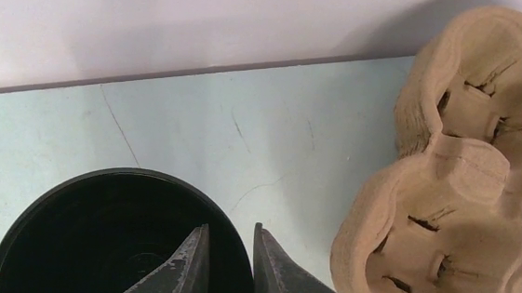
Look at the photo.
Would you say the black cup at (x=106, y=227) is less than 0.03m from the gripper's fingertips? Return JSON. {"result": false}
